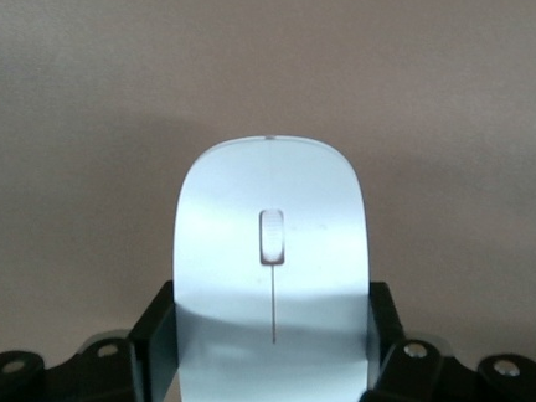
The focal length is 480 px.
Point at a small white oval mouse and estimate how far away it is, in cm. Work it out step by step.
Position in the image: (272, 235)
Endpoints: (175, 284), (367, 284)
Span in the image = 367 - 175 = 192 px
True span: about 5.5 cm
Distance from the camera = focal length * true span / span in the image = 480 * 5.5 / 192 = 13.8 cm
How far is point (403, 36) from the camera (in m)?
0.262
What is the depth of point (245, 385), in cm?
13.9
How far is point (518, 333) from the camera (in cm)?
28.1
